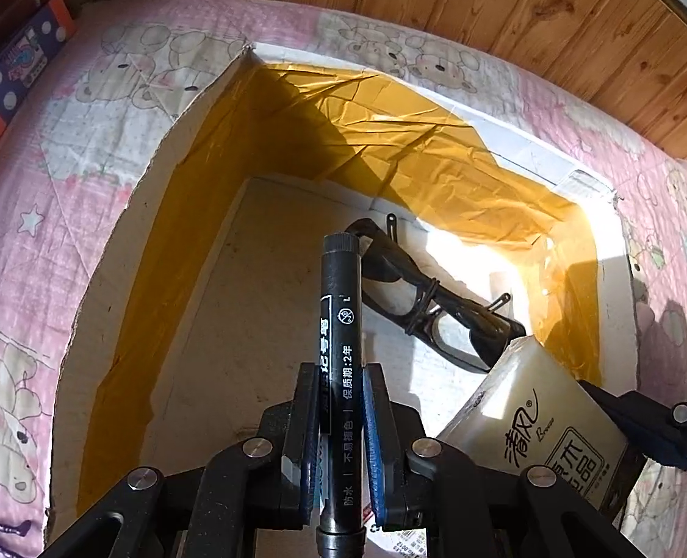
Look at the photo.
Query: camera to pixel <88, 238> distance pls
Result: 22.5cm
Query: depth of pixel <130, 187>
Result: 24.5cm
Query: For this photo, is pixel <172, 129> or pixel <294, 128> closer to the camera?
Result: pixel <172, 129>
Query: Determine whether pixel <336, 410> or pixel <408, 144> is closer to the camera.
Result: pixel <336, 410>
